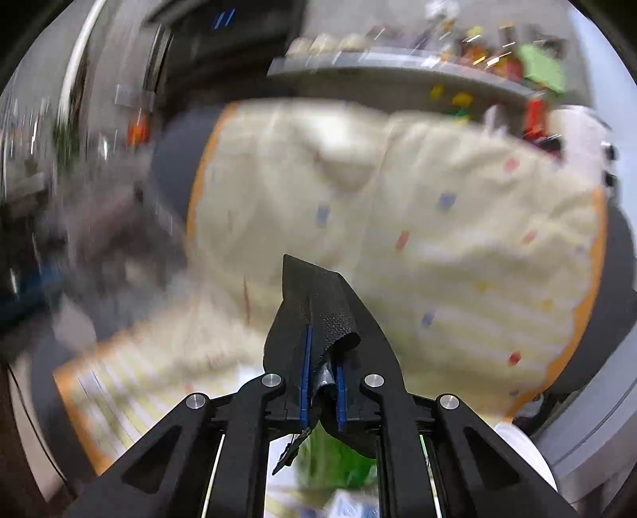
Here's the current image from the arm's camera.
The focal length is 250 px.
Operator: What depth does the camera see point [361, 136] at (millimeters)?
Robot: 244 mm.
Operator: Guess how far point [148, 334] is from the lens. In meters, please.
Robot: 0.325 m.
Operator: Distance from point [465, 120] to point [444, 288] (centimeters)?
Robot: 54.1 cm.
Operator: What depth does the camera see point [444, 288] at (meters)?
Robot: 0.227 m.
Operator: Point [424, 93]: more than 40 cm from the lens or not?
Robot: Yes.
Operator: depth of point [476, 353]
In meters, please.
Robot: 0.224 m.
